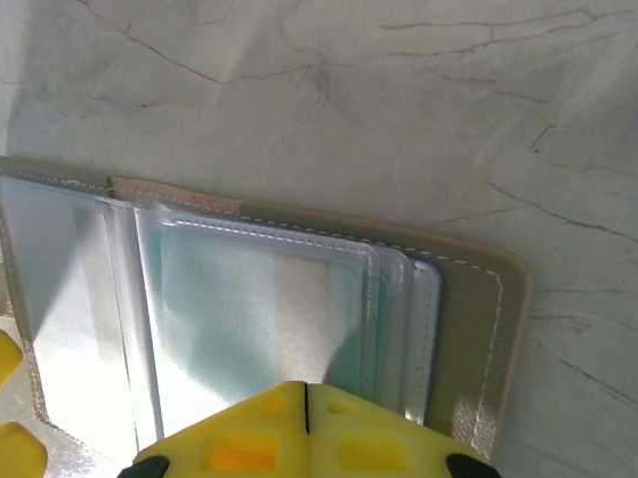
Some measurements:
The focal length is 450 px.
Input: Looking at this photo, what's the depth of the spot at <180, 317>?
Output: 11.4 centimetres
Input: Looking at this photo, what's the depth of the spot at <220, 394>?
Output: 11.5 centimetres
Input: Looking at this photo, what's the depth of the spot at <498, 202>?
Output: 7.6 centimetres
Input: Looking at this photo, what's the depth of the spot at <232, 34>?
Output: 9.0 centimetres
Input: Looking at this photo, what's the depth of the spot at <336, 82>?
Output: 8.3 centimetres
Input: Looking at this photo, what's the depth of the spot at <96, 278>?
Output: 12.5 centimetres
